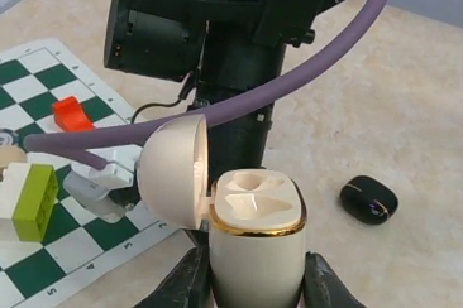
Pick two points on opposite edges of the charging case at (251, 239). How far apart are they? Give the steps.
Real size: about 5.2 cm
Opposite edges: (170, 122), (296, 303)
Size in the image = sqrt((296 - 170)^2 + (303 - 122)^2) = 221 px
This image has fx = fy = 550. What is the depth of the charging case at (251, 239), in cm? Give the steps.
Distance from the camera = focal length * real size / size in the image = 550 * 5.2 / 221 = 12.9 cm
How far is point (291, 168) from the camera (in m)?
0.566
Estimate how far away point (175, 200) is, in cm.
12.0
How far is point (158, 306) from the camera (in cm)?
10.2
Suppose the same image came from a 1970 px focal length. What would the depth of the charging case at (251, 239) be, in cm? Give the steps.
Distance from the camera = focal length * real size / size in the image = 1970 * 5.2 / 221 = 46.4 cm
